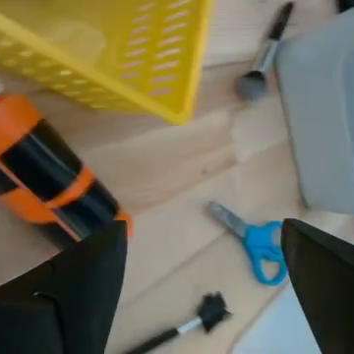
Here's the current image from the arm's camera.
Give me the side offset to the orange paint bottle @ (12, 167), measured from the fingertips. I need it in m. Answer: For the orange paint bottle @ (12, 167): 0.070 meters left.
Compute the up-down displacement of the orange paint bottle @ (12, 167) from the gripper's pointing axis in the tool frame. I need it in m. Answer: Target offset 0.021 meters up.
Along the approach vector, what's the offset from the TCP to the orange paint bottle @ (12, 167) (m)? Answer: Roughly 0.011 meters ahead of the tips.
